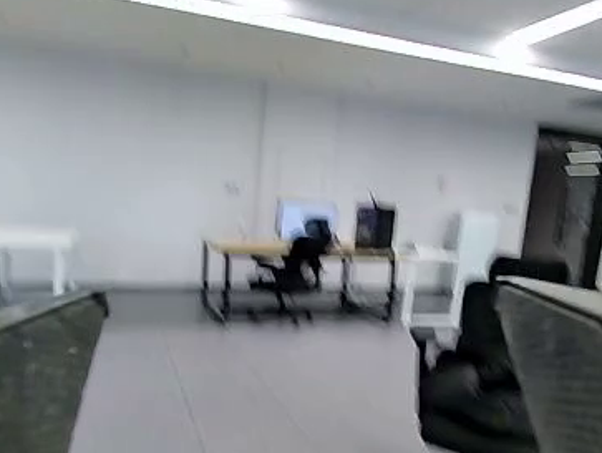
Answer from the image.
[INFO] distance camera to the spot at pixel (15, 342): 6.4 centimetres
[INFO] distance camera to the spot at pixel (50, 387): 7.1 centimetres
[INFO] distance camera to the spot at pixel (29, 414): 6.5 centimetres
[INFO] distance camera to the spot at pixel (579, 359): 7.2 centimetres
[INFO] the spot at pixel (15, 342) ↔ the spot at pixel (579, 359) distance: 7.8 centimetres
